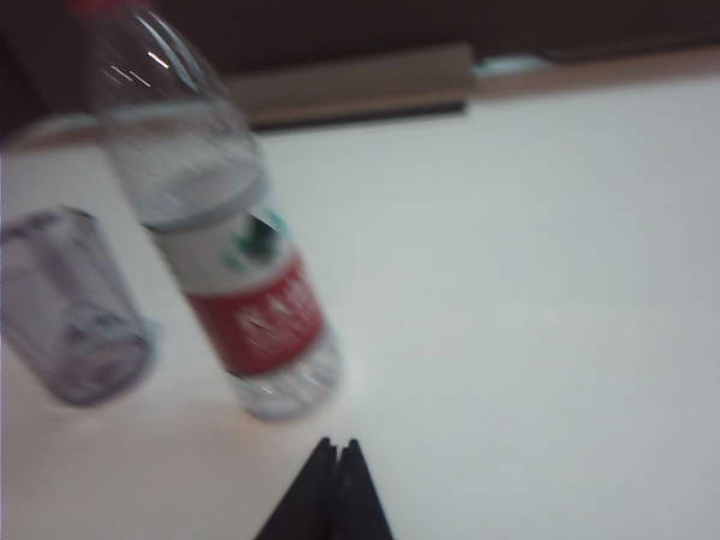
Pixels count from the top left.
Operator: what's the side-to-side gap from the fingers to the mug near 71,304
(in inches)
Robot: left by 7.4
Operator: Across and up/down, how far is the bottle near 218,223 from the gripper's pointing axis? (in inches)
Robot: left by 2.8, down by 1.4
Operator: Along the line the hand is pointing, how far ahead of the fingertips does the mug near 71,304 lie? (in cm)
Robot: 20.0
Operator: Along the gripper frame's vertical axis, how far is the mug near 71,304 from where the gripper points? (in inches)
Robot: down by 4.7
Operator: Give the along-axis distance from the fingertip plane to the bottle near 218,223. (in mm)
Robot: 149
